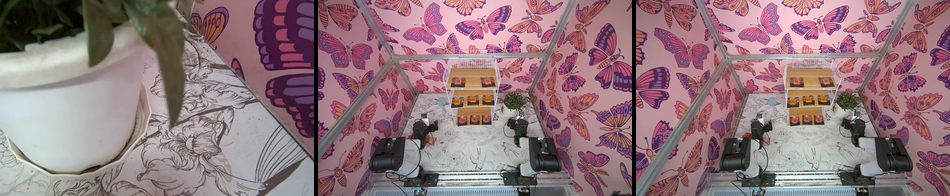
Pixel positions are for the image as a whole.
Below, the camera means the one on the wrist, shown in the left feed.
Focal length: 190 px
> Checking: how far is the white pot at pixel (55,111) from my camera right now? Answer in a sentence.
The white pot at pixel (55,111) has a depth from the camera of 9.0 centimetres.
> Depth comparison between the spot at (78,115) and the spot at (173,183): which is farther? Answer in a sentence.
Measured from the camera, the farther of the spot at (78,115) and the spot at (173,183) is the spot at (173,183).
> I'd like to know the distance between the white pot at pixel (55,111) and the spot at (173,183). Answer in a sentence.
The direct distance between the white pot at pixel (55,111) and the spot at (173,183) works out to 13.4 centimetres.
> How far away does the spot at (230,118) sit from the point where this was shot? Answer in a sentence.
The distance from the camera to the spot at (230,118) is 24.7 centimetres.
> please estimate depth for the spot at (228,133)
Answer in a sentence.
The distance between the lens and the spot at (228,133) is 23.3 centimetres.
